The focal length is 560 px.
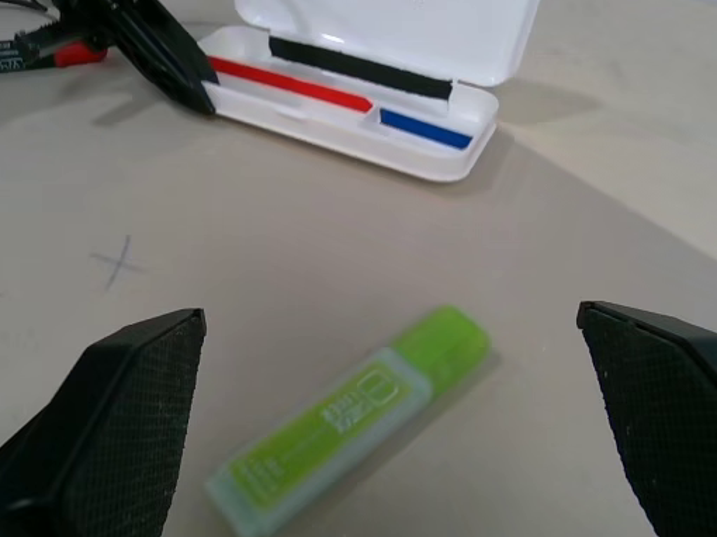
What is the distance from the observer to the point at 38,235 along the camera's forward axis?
24.0cm

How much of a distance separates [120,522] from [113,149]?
0.851 ft

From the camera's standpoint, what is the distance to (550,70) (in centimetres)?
40.0

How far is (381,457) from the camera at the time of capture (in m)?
0.182

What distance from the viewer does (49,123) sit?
0.302 meters

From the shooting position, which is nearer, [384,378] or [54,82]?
[384,378]

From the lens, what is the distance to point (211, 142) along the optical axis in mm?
294

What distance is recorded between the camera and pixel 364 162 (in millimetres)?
296

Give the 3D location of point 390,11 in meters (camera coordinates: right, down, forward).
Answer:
(0.018, -0.148, 0.321)

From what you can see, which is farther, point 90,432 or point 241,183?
point 241,183

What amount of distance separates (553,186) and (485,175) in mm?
37

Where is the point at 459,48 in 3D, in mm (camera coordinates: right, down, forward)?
(57, -125, 316)

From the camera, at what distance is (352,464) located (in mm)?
179

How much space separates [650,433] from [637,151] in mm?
296

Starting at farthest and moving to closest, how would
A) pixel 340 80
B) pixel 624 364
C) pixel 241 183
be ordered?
pixel 340 80 → pixel 241 183 → pixel 624 364

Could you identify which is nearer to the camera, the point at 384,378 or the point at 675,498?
the point at 675,498

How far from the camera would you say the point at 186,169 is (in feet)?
0.906

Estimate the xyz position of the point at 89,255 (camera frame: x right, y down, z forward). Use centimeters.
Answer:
(-11.4, -0.6, 23.3)

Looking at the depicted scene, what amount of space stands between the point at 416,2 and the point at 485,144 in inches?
3.49

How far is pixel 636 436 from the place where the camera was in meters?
0.083

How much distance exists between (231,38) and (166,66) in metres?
0.077

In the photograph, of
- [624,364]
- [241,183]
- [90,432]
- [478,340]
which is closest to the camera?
[90,432]

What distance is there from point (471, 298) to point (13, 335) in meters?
0.181
